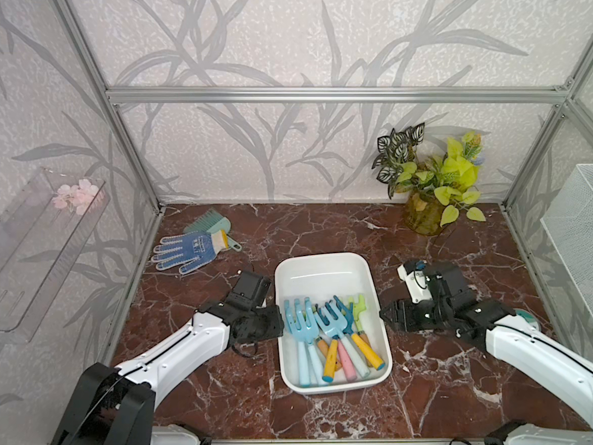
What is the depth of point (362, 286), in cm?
102.6
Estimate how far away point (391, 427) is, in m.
0.80
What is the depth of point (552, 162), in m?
1.06
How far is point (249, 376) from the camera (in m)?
0.88
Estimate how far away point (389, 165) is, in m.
1.02
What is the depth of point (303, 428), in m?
0.80
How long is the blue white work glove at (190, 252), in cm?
22.8
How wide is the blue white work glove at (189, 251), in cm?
12.1
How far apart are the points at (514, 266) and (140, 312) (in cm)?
104.7
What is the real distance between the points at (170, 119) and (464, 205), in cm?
83.0
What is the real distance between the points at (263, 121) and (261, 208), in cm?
29.5
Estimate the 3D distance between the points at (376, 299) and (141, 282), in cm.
65.1
